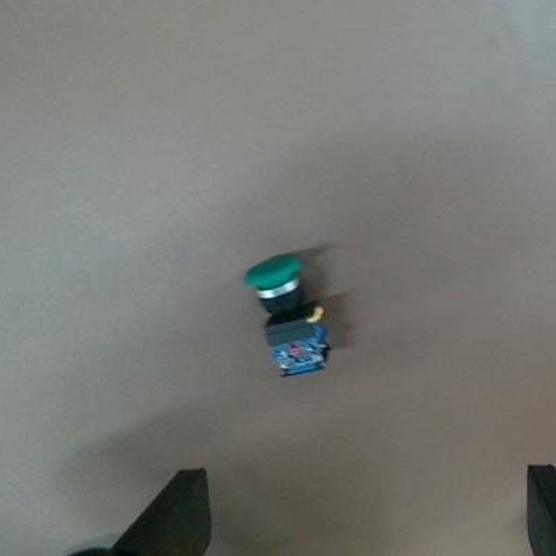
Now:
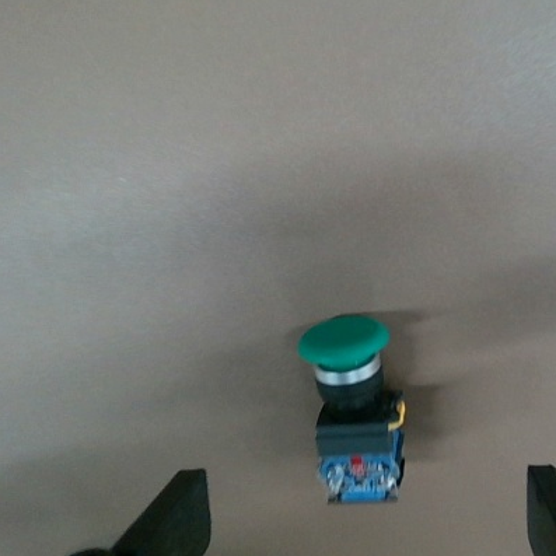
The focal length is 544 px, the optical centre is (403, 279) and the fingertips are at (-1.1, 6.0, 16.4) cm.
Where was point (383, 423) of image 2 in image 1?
[305, 318]
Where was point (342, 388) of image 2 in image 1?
[275, 299]
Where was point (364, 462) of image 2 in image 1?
[298, 346]
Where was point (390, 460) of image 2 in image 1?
[314, 342]
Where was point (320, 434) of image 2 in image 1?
[267, 332]
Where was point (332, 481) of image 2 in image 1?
[280, 361]
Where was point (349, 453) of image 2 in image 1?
[288, 341]
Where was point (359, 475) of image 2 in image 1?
[297, 355]
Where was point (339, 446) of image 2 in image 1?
[280, 337]
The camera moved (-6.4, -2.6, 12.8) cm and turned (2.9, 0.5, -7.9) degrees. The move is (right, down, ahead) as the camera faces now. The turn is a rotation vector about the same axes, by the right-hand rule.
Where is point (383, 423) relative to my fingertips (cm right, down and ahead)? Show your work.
Same point in image 1: (305, 318)
Lens distortion: small
Corrected for the turn = (305, 318) rotated by (-2.9, -0.5, 7.9) degrees = (293, 332)
Shift in y = 332 - 423 = -91 px
Pixels from centre = 332 - 279 = 53 px
Depth = (focal length · move down - pixels from centre · move ahead) / shift = (544 · (-2.6) - 53 · 12.8) / (-91) = (-1414.4 - 678.4) / (-91) = -2092.8 / (-91) = 23.0 cm
Right of the camera = (x - centre x) · depth / focal length = (383 - 403) · 23.0 / 544 = -0.8 cm
Down from the camera = (y - centre y) · depth / focal length = (423 - 279) · 23.0 / 544 = 6.1 cm
Offset = (right, down, depth) - fingertips = (-0.8, 6.1, 23.0) - (-1.1, 6.0, 16.4) = (0.3, 0.1, 6.6) cm
Between the fingers? no
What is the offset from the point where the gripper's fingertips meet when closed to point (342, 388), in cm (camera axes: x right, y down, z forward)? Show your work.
Same point in image 1: (275, 299)
Lens distortion: small
Corrected for the turn = (275, 299) rotated by (-2.9, -0.5, 7.9) degrees = (266, 308)
Shift in y = 308 - 388 = -80 px
Pixels from centre = 308 - 279 = 29 px
Depth = (focal length · move down - pixels from centre · move ahead) / shift = (544 · (-2.6) - 29 · 12.8) / (-80) = (-1414.4 - 371.2) / (-80) = -1785.6 / (-80) = 22.3 cm
Right of the camera = (x - centre x) · depth / focal length = (342 - 403) · 22.3 / 544 = -2.5 cm
Down from the camera = (y - centre y) · depth / focal length = (388 - 279) · 22.3 / 544 = 4.5 cm
Offset = (right, down, depth) - fingertips = (-2.5, 4.5, 22.3) - (-1.1, 6.0, 16.4) = (-1.4, -1.5, 5.9) cm
Between the fingers? no
